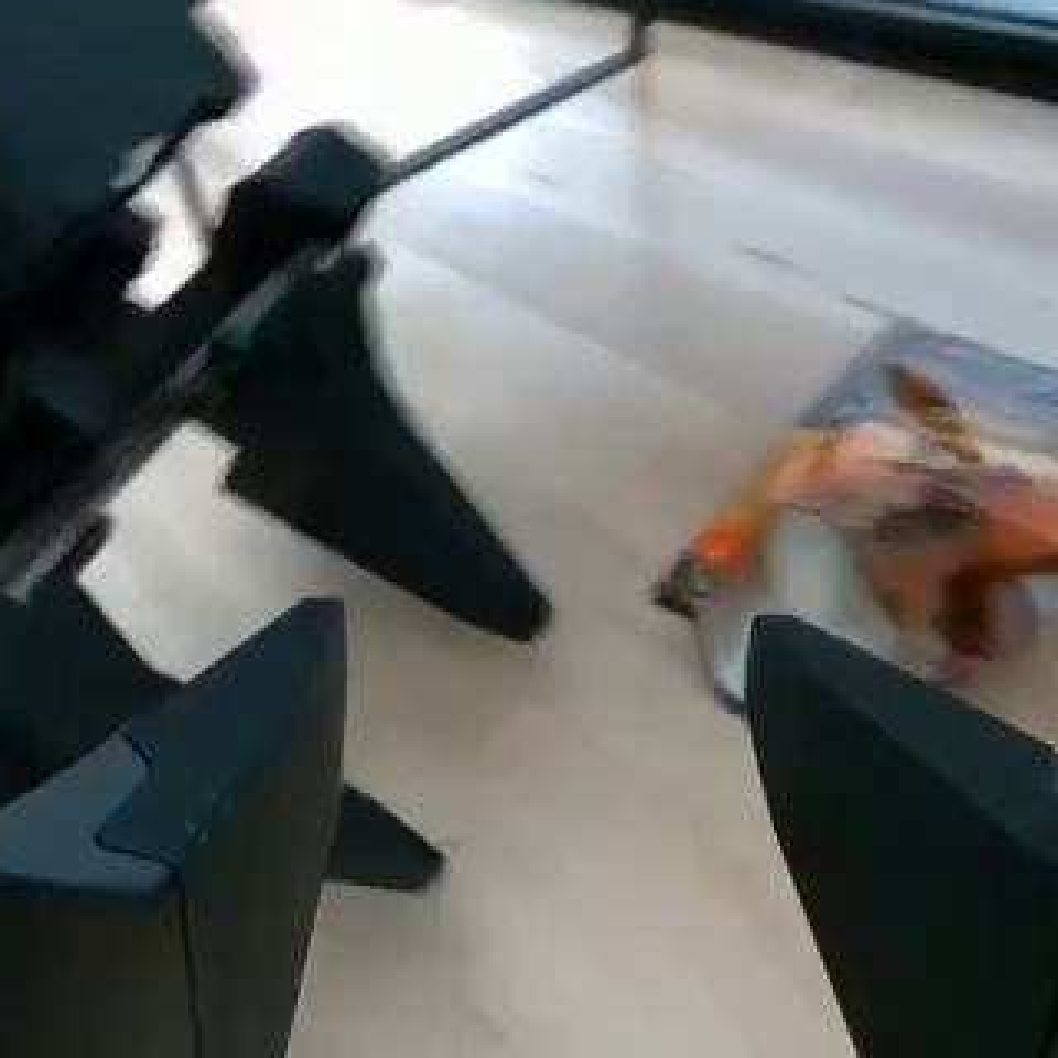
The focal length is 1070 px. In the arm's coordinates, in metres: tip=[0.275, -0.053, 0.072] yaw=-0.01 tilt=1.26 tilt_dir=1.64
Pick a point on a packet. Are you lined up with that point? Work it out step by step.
Packet: at (980, 514)
Where the gripper would land if lowered straight down: (659, 1011)
Offset right in the picture ≈ 0.075 m
Offset up in the picture ≈ 0.082 m
Picture right, in the arm's axes = (cos(yaw), sin(yaw)) = (cos(-0.01), sin(-0.01)) = (1.000, -0.010)
Picture up, in the arm's axes = (-sin(yaw), cos(yaw)) = (0.010, 1.000)
Move = offset right × picture right + offset up × picture up = 0.075 × (1.000, -0.010) + 0.082 × (0.010, 1.000) = (0.076, 0.081) m
Goal = tip + move = (0.275, -0.053) + (0.076, 0.081) = (0.351, 0.028) m
Length of the move = √(0.076² + 0.081²) = 0.111 m
Lined up (within 0.02 m)? 0.111 ≥ 0.02, so no
